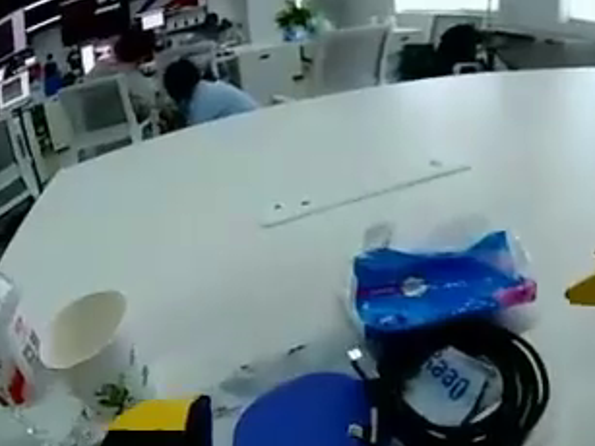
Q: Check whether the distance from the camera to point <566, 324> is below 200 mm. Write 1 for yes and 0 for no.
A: 0
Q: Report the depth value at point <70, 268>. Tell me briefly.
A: Looks like 482 mm.
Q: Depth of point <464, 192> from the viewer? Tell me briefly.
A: About 468 mm from the camera.
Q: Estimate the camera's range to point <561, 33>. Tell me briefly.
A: Roughly 2152 mm.
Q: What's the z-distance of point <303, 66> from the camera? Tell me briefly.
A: That's 3141 mm.
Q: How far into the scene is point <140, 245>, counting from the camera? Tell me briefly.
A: The depth is 499 mm.
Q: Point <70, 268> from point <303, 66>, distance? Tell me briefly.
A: Roughly 2971 mm in a straight line.
